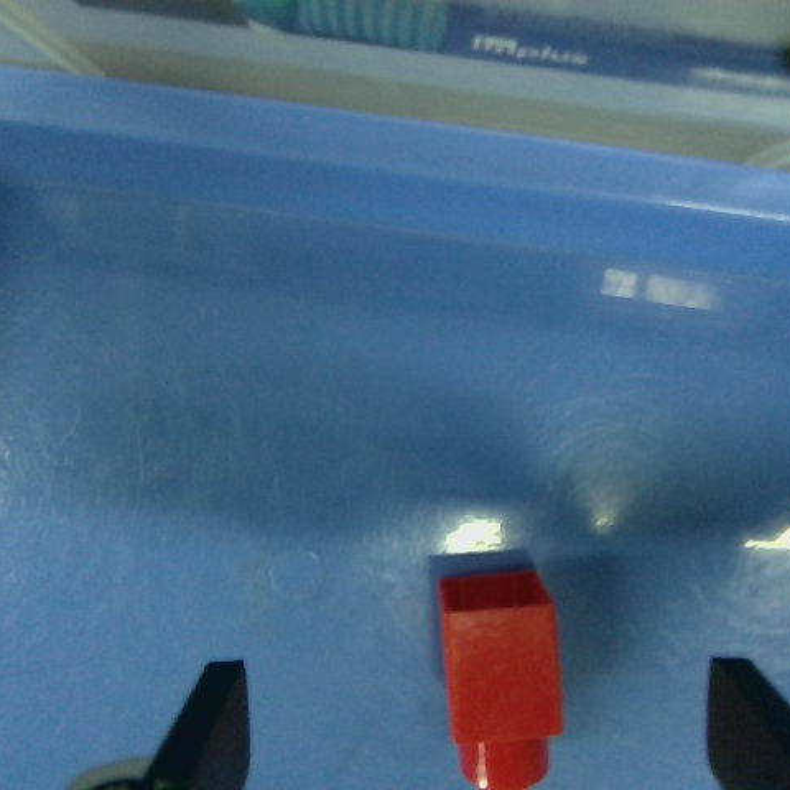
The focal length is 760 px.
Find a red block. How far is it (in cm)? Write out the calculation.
Pixel: (501, 618)
Edge pixels: (448, 685), (559, 678)
Size in the image = √((559 − 448)² + (685 − 678)²) = 111 px
Actual size ≈ 3.1 cm
Depth = focal length × actual size / size in the image = 760 × 3.1 / 111 = 21.2 cm
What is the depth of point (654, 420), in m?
0.24
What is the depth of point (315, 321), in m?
0.23
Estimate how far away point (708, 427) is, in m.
0.24
